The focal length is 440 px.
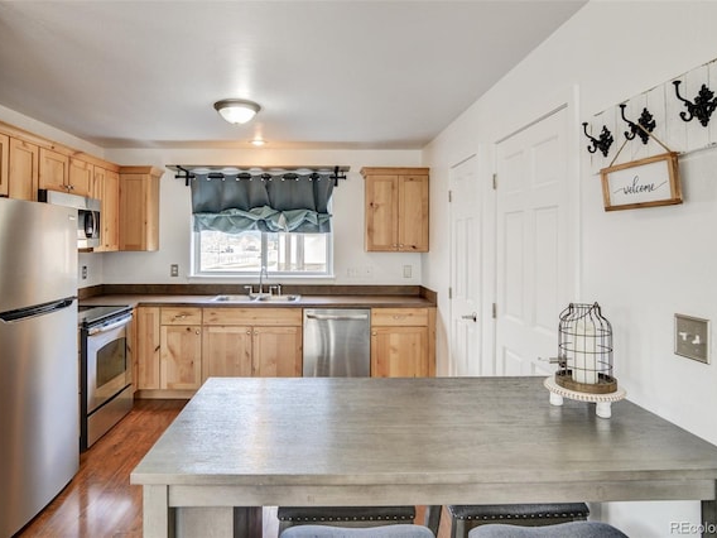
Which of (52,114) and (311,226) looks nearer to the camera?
(52,114)

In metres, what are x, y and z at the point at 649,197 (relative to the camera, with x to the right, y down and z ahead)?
(0.88, -0.22, 1.35)

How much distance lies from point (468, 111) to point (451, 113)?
0.57 feet

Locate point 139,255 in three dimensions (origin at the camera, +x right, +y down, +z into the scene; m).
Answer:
(-2.20, -0.13, 4.34)

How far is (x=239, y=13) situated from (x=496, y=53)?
4.09ft

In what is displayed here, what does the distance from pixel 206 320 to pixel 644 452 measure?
3.36 metres

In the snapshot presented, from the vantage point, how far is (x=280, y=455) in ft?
3.71

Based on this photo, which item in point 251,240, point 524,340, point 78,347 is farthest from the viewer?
point 251,240

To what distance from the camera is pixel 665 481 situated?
1100 millimetres

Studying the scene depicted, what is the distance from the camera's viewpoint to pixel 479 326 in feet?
9.18

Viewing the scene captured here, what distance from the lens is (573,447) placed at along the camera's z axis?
1194 millimetres

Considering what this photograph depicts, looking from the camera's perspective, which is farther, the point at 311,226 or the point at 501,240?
the point at 311,226

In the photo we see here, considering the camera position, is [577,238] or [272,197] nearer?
[577,238]

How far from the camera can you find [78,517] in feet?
7.36

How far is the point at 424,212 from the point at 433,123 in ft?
3.08

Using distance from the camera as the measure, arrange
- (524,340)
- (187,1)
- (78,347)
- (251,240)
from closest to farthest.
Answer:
(187,1), (524,340), (78,347), (251,240)

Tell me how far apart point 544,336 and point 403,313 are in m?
1.87

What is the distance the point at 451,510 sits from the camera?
139 cm

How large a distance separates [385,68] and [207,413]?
6.40ft

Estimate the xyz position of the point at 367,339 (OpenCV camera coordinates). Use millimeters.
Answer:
(81, 611, 3826)

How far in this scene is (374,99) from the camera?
9.42 feet

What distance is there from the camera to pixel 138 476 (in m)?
1.02

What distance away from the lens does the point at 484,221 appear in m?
2.71
